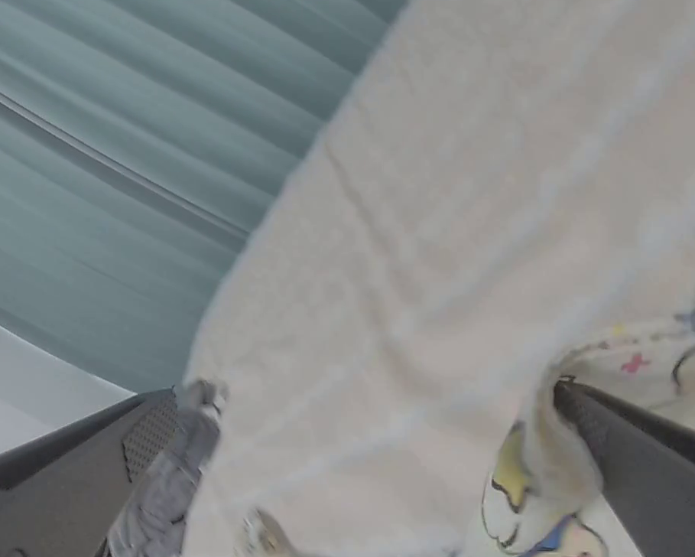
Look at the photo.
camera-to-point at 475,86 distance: 35cm
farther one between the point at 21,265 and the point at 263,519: The point at 21,265
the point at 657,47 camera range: 17cm
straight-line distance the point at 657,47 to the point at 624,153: 7cm
